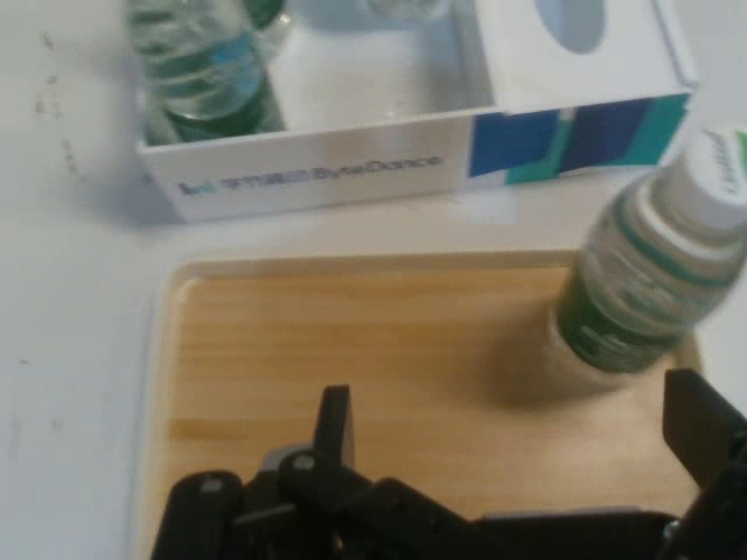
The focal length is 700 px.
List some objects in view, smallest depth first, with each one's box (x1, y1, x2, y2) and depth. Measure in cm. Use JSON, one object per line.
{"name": "clear plastic bottle", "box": [551, 131, 747, 380], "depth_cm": 25.3}
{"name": "clear plastic bottle", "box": [127, 0, 282, 140], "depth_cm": 33.1}
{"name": "white cardboard box", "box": [138, 0, 698, 220], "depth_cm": 37.8}
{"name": "wooden tray", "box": [138, 252, 698, 559], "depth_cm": 39.8}

